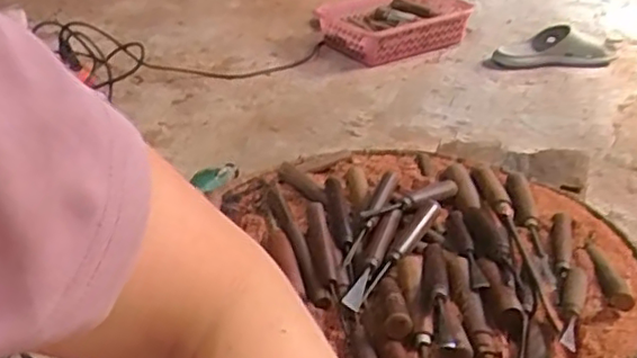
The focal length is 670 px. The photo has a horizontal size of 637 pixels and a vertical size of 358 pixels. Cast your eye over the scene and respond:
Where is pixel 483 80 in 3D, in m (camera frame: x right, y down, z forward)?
(0.365, -0.218, 1.490)

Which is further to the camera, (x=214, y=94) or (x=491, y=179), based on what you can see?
(x=214, y=94)

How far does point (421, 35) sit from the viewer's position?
167.2 cm

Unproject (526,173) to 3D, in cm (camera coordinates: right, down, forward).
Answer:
(30.3, -0.7, 98.0)

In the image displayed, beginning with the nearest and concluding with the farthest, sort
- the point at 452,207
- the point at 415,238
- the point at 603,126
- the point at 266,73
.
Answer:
the point at 415,238
the point at 452,207
the point at 603,126
the point at 266,73

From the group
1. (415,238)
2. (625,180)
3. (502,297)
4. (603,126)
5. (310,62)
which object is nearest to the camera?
(502,297)

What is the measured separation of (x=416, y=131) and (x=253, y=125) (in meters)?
0.300

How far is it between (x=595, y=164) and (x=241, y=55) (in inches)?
30.19

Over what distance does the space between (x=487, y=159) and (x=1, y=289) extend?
35.88 inches

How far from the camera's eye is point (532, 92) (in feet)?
4.750

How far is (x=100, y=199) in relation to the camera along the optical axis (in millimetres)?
195

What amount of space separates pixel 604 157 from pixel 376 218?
58.7cm

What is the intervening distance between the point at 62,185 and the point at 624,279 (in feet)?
2.149

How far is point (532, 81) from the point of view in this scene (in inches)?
58.24

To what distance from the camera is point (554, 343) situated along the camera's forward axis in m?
0.625

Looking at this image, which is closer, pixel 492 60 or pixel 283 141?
pixel 283 141

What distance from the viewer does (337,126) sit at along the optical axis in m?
1.245

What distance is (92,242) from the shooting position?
194 millimetres

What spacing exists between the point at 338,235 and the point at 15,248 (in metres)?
0.593

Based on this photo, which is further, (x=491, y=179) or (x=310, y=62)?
(x=310, y=62)

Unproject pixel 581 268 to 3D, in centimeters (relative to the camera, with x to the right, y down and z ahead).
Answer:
(28.5, 9.7, 72.9)

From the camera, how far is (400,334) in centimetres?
61.2

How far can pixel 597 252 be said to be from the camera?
2.516ft
